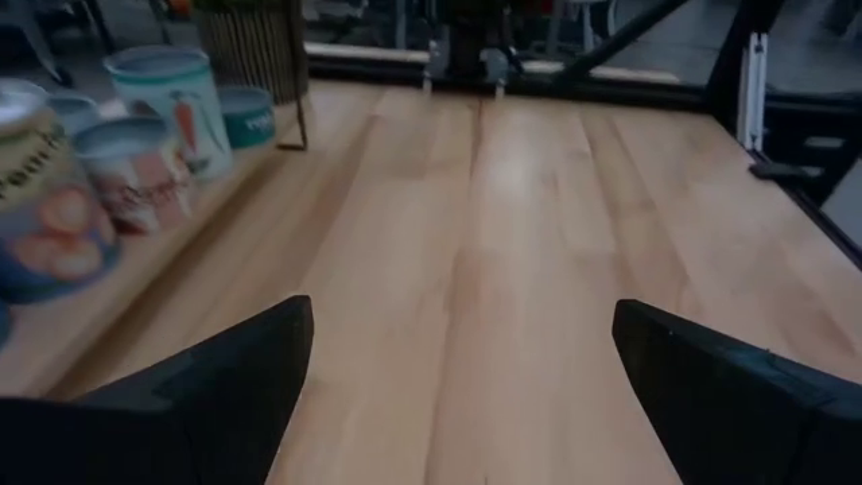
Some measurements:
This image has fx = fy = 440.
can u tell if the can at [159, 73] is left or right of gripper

My answer: left.

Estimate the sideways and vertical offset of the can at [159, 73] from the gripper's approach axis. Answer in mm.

Go 200 mm to the left and 66 mm up.

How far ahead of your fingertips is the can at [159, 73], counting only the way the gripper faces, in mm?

Estimated 223 mm.

